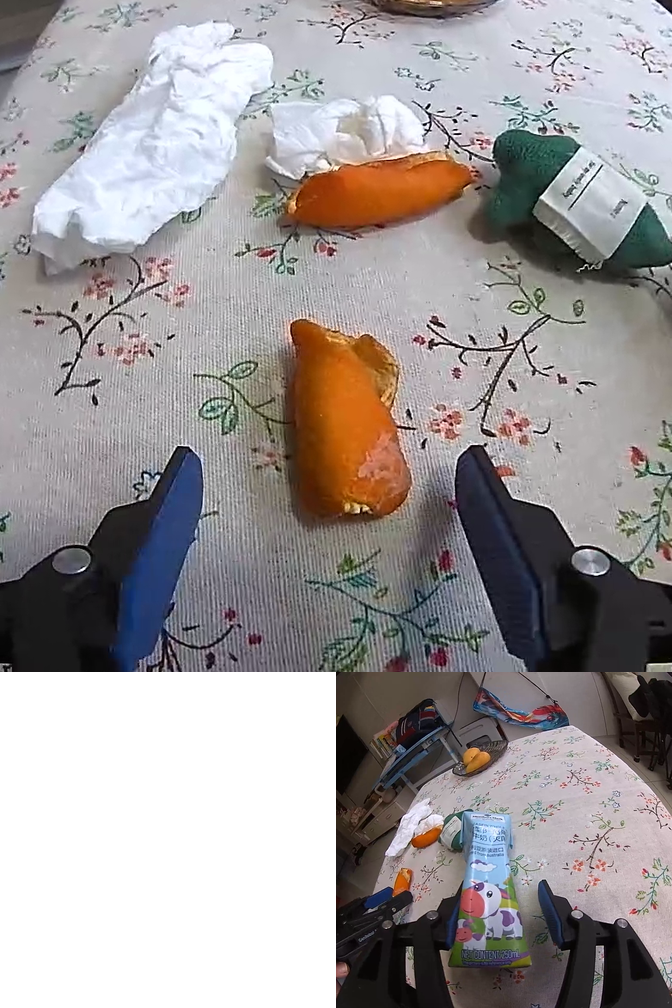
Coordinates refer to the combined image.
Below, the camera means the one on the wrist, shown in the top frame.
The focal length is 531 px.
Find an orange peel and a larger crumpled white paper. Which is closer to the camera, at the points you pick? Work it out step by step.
Orange peel: at (347, 422), depth ~ 11.3 cm
Larger crumpled white paper: at (161, 152), depth ~ 15.9 cm
Comparison: 11.3 < 15.9
Closer to the camera: orange peel
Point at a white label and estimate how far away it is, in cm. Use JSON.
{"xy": [579, 204], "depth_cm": 15.1}
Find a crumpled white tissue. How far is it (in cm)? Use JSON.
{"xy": [350, 130], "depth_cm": 17.2}
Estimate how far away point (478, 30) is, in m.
0.265
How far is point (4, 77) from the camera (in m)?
1.047
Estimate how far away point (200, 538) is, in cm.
11.4
